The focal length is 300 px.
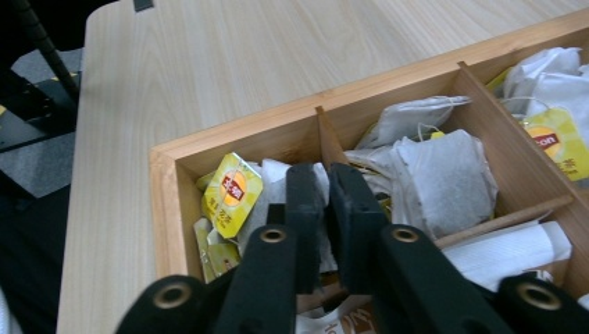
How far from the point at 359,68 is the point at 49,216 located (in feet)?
0.999

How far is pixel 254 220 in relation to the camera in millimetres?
121

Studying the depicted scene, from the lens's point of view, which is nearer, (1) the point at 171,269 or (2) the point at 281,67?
(1) the point at 171,269

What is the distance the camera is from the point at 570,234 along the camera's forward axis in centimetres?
10.7

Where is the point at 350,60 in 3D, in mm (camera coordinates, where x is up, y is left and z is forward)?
(89, -48, 251)

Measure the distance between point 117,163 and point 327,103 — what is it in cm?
17.9

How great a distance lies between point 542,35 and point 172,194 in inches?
7.17

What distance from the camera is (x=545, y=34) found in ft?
0.459

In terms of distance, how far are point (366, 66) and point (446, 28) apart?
81 millimetres

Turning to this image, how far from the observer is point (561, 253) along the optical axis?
108 mm

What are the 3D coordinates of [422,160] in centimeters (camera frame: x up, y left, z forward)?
(0.3, -4.8, 11.0)

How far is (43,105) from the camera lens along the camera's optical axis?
46.26 inches

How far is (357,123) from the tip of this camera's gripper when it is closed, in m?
0.049

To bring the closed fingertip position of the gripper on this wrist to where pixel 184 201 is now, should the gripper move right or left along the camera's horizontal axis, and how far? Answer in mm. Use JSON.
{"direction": "left", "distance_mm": 55}

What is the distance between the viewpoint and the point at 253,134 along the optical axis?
0.133 m

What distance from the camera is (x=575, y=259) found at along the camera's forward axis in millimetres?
106

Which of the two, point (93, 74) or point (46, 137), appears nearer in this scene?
point (93, 74)

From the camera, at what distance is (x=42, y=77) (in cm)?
136.8

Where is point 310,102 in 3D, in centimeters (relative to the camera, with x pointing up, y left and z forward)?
(3.0, -0.8, 13.7)

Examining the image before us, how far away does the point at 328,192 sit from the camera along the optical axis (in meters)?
0.095

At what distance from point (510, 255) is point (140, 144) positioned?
242mm

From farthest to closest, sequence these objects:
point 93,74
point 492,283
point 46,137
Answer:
1. point 46,137
2. point 93,74
3. point 492,283

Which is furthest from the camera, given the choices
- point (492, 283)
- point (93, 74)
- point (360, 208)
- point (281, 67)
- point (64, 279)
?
point (93, 74)

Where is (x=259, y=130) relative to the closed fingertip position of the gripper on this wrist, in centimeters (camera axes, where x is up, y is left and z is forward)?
(2.5, 2.4, 2.2)

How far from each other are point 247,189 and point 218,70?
0.174 meters

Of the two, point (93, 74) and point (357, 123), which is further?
point (93, 74)

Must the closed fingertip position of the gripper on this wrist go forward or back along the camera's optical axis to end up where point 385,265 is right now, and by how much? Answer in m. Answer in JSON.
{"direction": "back", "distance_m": 0.047}
